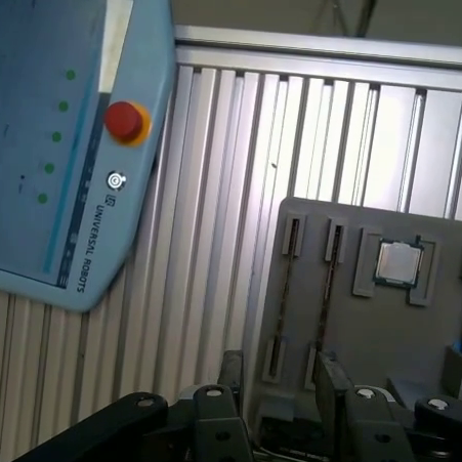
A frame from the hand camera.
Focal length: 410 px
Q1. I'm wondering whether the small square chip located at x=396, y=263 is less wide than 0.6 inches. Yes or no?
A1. No

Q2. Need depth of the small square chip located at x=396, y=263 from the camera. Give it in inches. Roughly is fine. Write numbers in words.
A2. Thirteen inches

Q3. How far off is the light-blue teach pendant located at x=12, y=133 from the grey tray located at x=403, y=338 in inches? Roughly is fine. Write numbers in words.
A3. Fifteen inches

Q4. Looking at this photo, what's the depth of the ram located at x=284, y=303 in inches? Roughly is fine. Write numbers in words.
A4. Fourteen inches

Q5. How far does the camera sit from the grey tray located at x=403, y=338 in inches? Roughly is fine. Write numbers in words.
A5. Fourteen inches

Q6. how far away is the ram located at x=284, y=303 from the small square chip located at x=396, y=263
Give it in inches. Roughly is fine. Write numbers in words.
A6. Four inches

